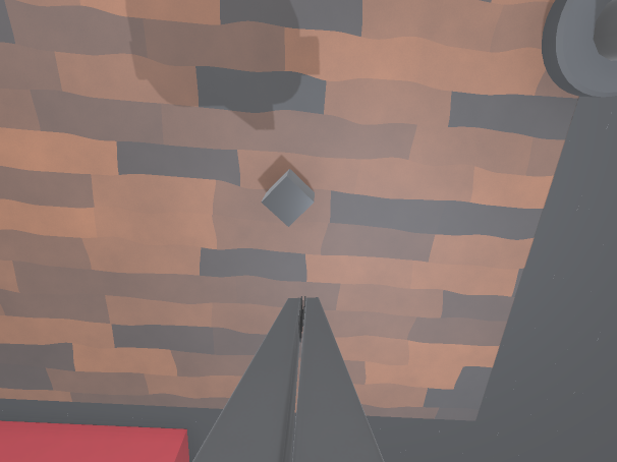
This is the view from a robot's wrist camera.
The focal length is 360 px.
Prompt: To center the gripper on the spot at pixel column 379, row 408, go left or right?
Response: right

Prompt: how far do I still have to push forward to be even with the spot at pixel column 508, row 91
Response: approximately 15.9 cm

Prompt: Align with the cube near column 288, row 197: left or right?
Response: left

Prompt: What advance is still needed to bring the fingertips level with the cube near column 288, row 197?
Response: approximately 12.9 cm

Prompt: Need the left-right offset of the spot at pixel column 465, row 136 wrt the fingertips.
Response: right 12.5 cm

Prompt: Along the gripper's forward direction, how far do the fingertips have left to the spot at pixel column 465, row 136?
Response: approximately 15.8 cm

